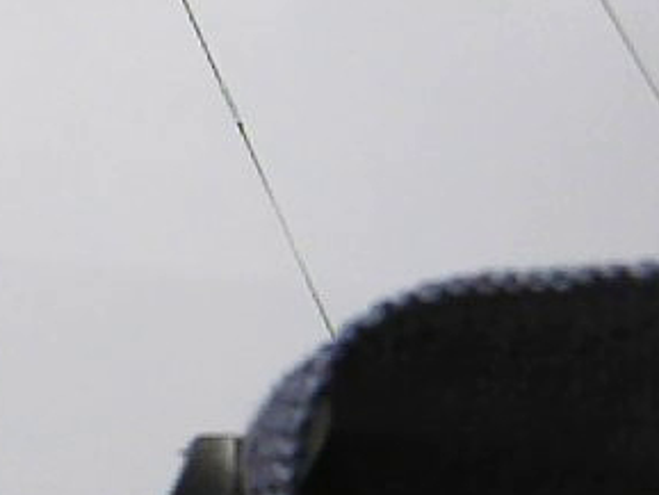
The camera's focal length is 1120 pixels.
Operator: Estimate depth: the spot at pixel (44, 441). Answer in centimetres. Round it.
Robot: approximately 81 centimetres
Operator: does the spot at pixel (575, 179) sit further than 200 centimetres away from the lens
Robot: no
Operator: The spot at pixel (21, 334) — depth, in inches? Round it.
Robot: approximately 33 inches
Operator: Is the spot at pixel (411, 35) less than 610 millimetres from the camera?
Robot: no
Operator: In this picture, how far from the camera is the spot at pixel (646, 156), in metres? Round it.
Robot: approximately 1.02 metres
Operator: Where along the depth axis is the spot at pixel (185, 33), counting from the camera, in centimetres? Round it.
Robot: approximately 97 centimetres
